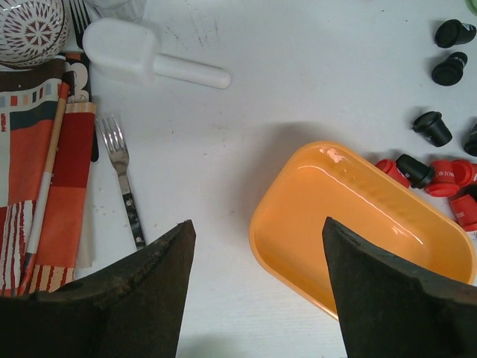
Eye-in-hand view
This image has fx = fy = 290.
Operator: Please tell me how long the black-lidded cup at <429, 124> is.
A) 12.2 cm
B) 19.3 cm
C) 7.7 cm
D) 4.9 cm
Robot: D
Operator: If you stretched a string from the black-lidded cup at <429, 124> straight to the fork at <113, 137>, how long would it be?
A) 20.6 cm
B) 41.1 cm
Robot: B
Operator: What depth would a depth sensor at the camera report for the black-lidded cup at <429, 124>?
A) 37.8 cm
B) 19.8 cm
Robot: A
